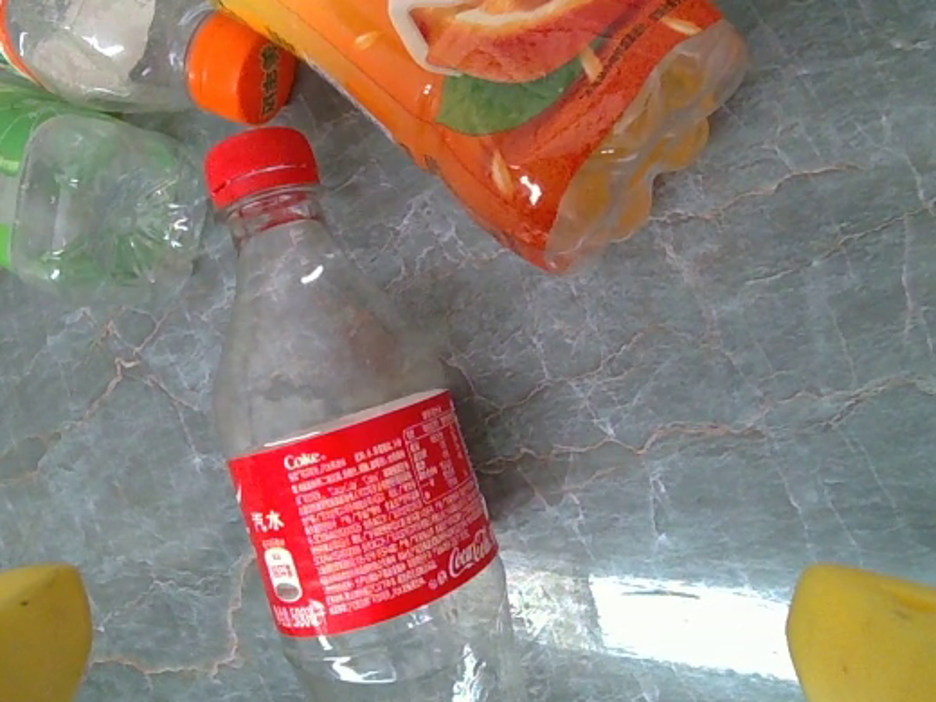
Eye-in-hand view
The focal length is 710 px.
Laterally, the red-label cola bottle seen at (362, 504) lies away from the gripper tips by 1.7 cm left.
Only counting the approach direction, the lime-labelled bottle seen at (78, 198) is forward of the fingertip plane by 13.3 cm.
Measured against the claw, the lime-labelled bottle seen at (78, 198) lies left.
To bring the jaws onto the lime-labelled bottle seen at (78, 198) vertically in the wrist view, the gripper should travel 1.8 cm up.
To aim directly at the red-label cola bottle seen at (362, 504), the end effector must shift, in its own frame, down.
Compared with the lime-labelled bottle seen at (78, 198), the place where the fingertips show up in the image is lower.
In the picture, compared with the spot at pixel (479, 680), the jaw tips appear higher.
